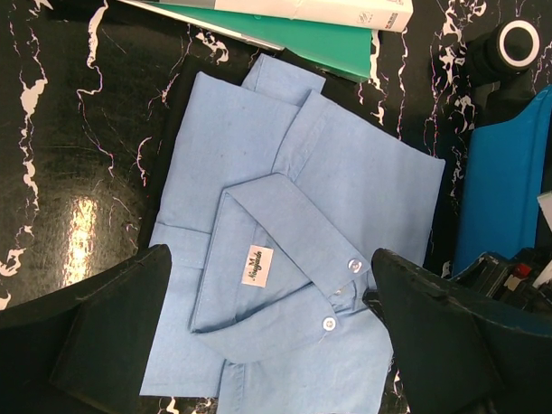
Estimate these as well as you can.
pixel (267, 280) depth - 11 in
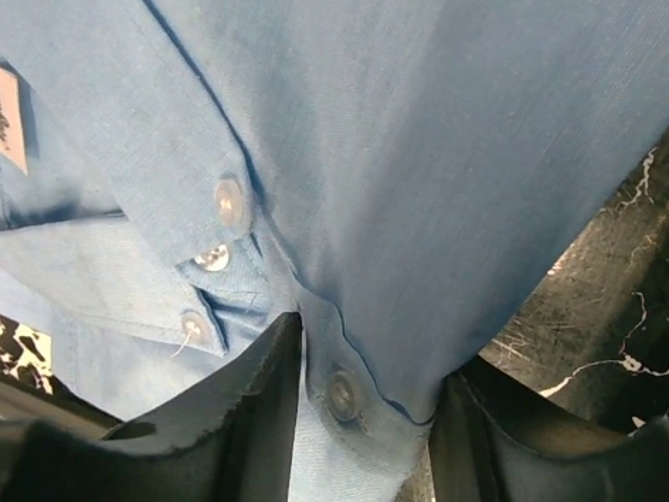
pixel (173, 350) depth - 8 in
